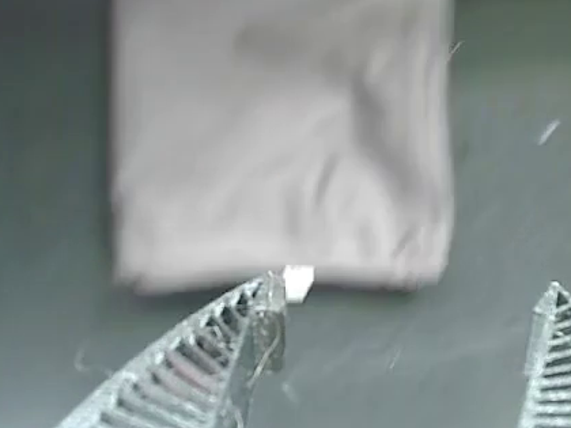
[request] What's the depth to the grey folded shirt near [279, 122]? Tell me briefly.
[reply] About 0.302 meters.
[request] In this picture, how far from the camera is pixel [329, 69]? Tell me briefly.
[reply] 0.313 meters.
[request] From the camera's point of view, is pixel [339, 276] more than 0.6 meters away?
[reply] No.
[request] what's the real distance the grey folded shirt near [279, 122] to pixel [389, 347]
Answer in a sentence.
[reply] That's roughly 0.128 meters.
